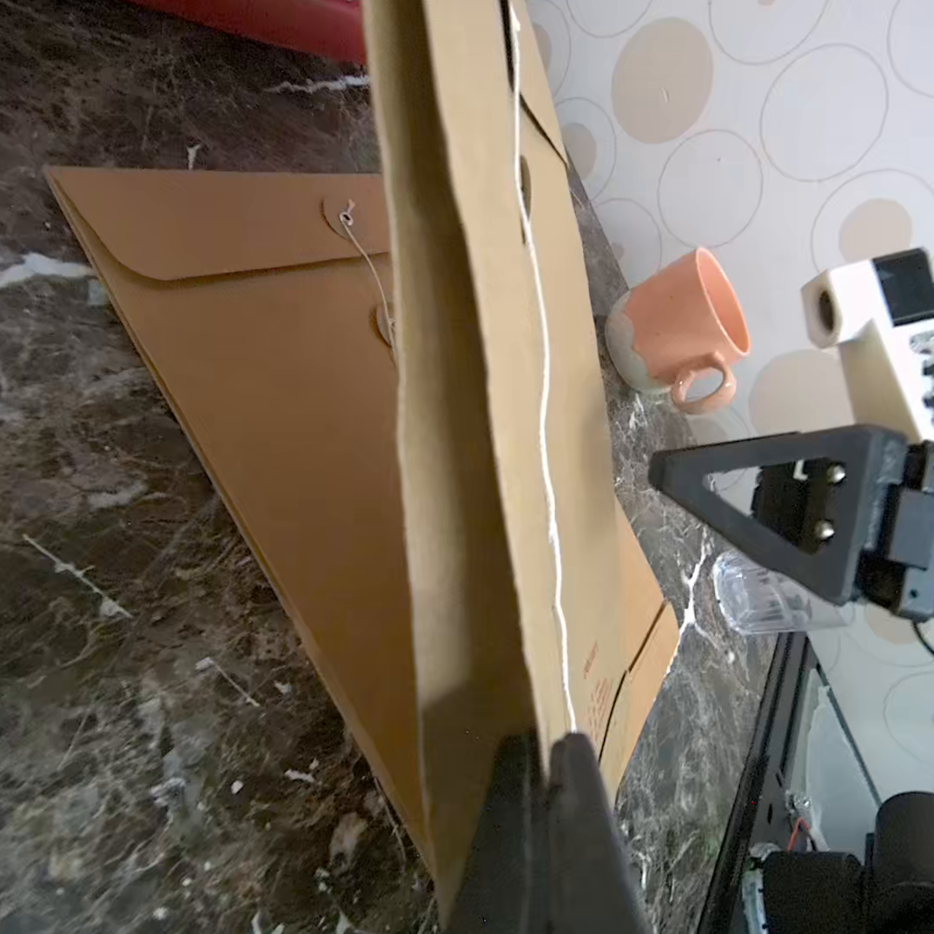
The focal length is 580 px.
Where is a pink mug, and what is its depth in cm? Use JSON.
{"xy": [678, 335], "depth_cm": 45.2}
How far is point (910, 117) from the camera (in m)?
0.498
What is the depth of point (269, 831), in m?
0.181
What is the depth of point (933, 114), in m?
0.489
